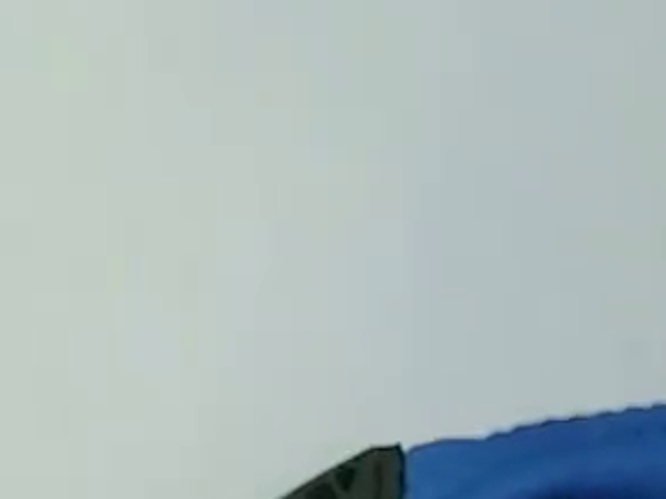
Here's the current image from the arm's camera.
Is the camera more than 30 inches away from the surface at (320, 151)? No.
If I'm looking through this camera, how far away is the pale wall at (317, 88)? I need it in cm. 53.3 centimetres.
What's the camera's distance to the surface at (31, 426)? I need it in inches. 22.7 inches.
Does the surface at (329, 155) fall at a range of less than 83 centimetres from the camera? Yes.
